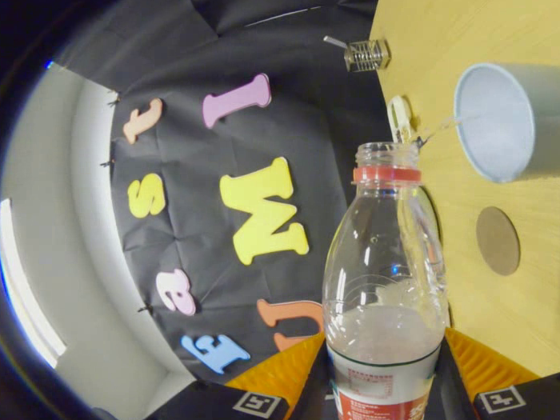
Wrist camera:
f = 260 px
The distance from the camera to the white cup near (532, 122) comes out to 0.07 m.
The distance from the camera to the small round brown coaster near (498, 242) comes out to 0.23 m.
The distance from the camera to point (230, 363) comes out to 1.04 m.
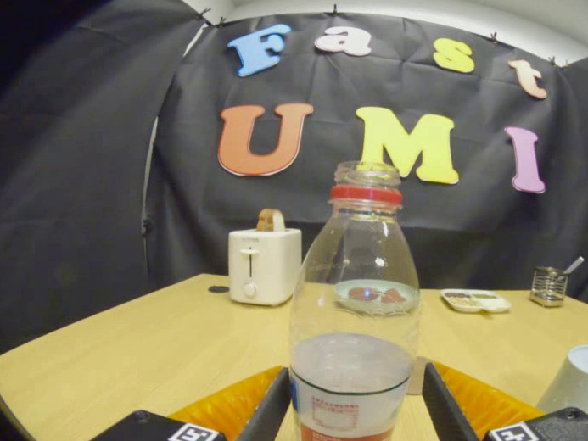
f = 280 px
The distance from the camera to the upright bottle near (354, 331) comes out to 0.10 m.
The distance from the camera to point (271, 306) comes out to 0.52 m.
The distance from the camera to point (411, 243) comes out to 0.74 m.
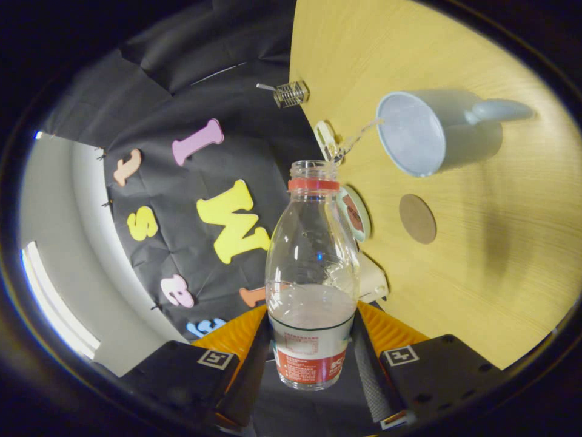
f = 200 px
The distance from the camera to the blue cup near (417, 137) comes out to 0.11 m.
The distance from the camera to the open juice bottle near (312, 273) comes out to 0.10 m.
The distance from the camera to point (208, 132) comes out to 0.78 m.
